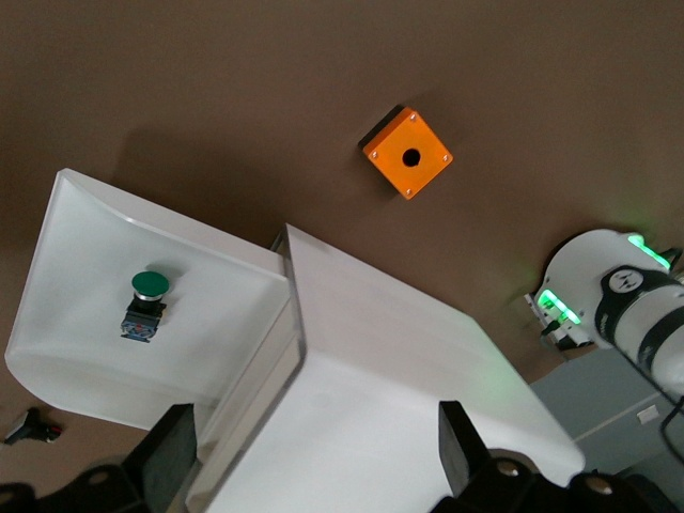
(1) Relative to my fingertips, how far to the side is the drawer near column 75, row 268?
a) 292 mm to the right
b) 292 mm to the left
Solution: b)
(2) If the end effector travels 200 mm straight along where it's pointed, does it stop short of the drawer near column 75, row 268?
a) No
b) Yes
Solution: b)
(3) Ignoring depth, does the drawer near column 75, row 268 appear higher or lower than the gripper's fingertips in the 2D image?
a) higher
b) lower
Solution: a)
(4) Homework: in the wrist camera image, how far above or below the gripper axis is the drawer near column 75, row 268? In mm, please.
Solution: 13 mm up
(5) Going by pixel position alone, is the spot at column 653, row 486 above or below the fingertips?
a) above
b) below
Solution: b)
